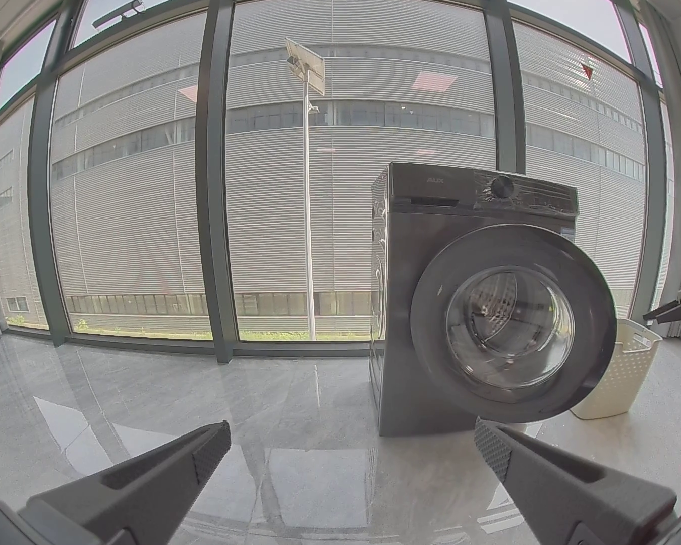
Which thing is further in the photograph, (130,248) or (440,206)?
(130,248)

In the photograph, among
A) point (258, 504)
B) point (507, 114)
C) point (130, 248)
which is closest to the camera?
point (258, 504)

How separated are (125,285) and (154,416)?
0.90 m

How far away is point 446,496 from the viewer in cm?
51.4

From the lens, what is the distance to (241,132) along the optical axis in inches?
45.98

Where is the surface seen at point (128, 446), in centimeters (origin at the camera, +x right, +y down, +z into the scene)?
(-74.4, 58.3, 62.8)

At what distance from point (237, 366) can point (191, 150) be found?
110.7 cm

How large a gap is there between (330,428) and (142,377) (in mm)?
981

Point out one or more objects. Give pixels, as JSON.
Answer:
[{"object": "machine", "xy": [467, 312]}]

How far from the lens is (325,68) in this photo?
1100mm

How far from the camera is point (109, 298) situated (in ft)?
4.33

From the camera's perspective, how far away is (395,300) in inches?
25.46

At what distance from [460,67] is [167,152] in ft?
5.12

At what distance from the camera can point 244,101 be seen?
113.6cm

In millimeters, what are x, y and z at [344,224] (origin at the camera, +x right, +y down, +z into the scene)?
(18, -231, 1245)

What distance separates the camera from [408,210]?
599 millimetres

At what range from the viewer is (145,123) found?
1.12 m

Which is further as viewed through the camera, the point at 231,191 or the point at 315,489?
the point at 231,191
